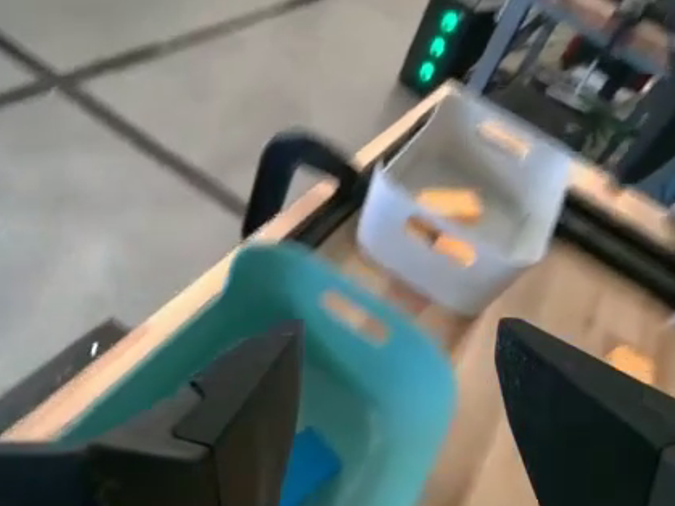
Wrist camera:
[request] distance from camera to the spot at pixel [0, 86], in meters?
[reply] 1.678
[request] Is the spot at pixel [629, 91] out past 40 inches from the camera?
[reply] Yes.
